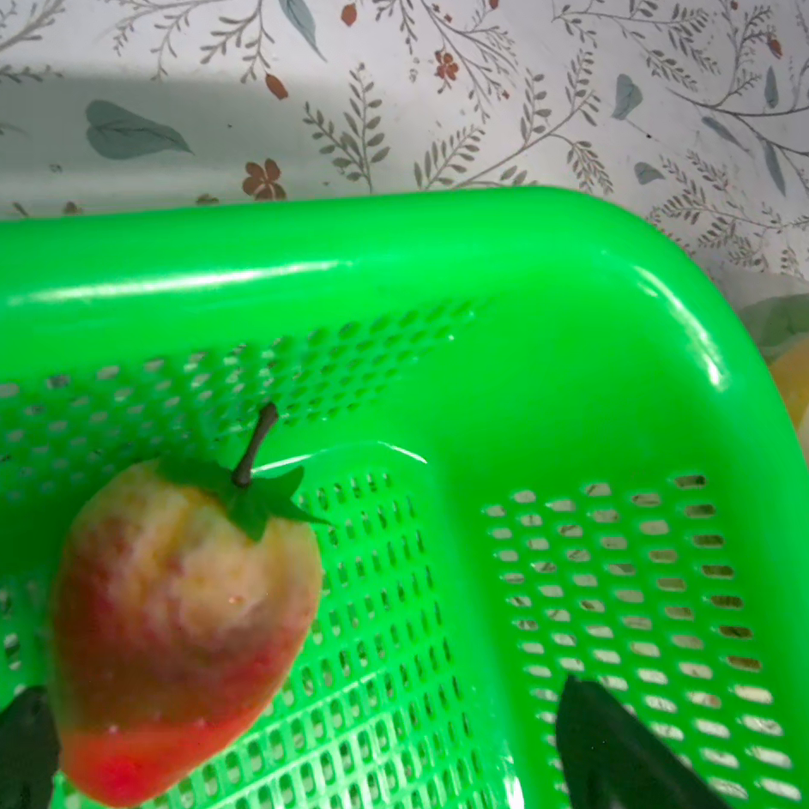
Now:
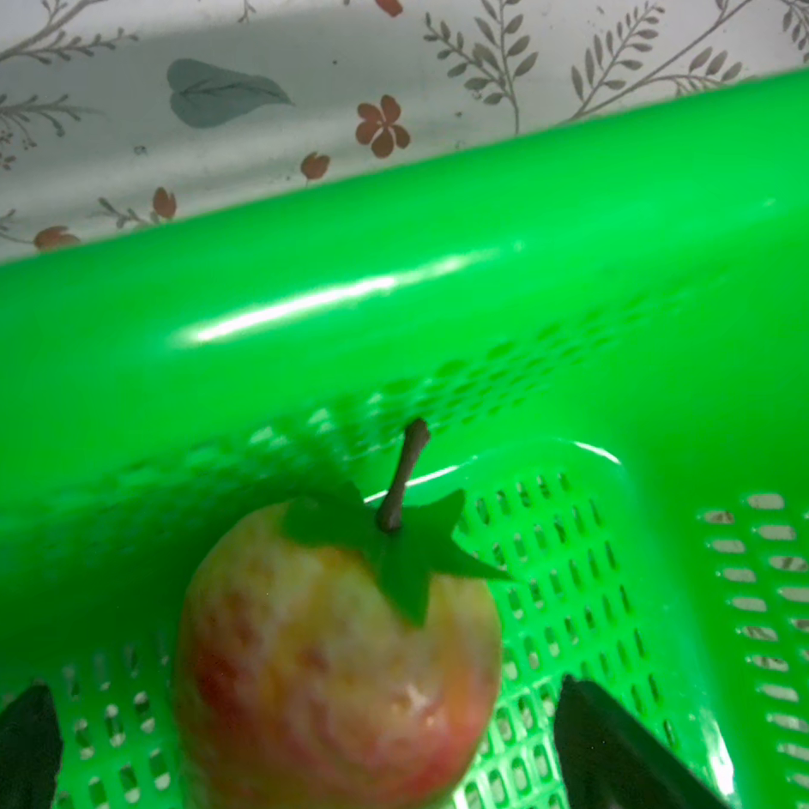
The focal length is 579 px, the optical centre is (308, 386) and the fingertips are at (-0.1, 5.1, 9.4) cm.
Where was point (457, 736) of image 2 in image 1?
[278, 633]
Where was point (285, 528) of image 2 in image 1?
[158, 472]
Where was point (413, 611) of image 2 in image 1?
[253, 535]
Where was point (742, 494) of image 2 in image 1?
[510, 492]
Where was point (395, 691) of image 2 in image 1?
[234, 592]
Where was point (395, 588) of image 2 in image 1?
[241, 520]
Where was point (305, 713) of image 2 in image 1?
[163, 606]
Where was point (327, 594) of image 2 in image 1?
[188, 519]
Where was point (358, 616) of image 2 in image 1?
[210, 535]
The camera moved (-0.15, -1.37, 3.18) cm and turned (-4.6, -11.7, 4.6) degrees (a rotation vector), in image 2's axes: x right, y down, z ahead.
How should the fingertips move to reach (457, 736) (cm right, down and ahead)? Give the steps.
Match in image 1: (278, 633)
Lens distortion: small
Corrected for the turn = (278, 633) rotated by (4.6, 11.7, -4.6) degrees = (414, 579)
Shift in y = 579 - 736 = -157 px
Pixels from centre = 579 - 386 = 193 px
Depth = (focal length * move down - pixels from centre * move ahead) / shift = (579 * (-1.37) - 193 * 3.18) / (-157) = (-793.23 - 613.74) / (-157) = -1406.97 / (-157) = 9.0 cm
Right of the camera ≈ 2.3 cm
Down from the camera ≈ 5.1 cm
From the fingertips = (right, down, depth) - fingertips = (2.3, 5.1, 9.0) - (-0.1, 5.1, 9.4) = (2.4, 0.0, -0.4) cm
Between the fingers? maybe
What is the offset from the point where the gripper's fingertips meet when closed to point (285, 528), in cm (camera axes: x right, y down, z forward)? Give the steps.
Match in image 1: (158, 472)
Lens distortion: small
Corrected for the turn = (158, 472) rotated by (4.6, 11.7, -4.6) degrees = (285, 430)
Shift in y = 430 - 528 = -98 px
Pixels from centre = 430 - 386 = 44 px
Depth = (focal length * move down - pixels from centre * move ahead) / shift = (579 * (-1.37) - 44 * 3.18) / (-98) = (-793.23 - 139.92) / (-98) = -933.15 / (-98) = 9.5 cm
Right of the camera = (x - centre x) * depth / focal length = (285 - 308) * 9.5 / 579 = -0.4 cm
Down from the camera = (y - centre y) * depth / focal length = (528 - 386) * 9.5 / 579 = 2.3 cm
From the fingertips = (right, down, depth) - fingertips = (-0.4, 2.3, 9.5) - (-0.1, 5.1, 9.4) = (-0.3, -2.8, 0.1) cm
Between the fingers? no
